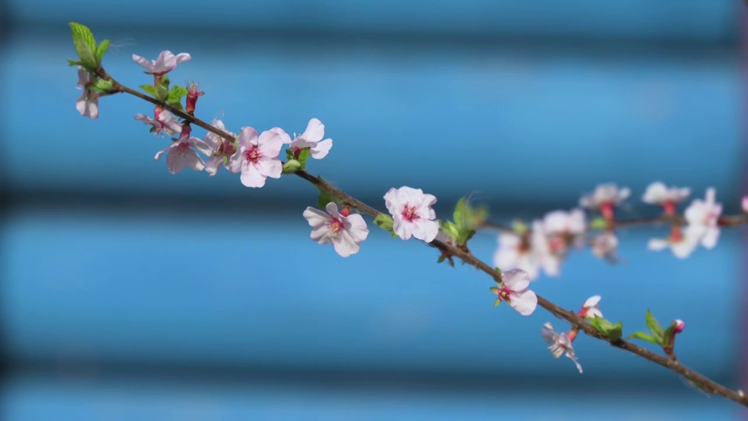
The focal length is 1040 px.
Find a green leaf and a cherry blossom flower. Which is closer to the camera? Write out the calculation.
Green leaf: pixel (84, 45), depth ≈ 32.5 cm
Cherry blossom flower: pixel (337, 228), depth ≈ 35.8 cm
Depths: 32.5 < 35.8
Closer: green leaf
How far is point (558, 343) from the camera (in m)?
0.37
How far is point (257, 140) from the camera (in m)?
0.34
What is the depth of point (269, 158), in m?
0.34
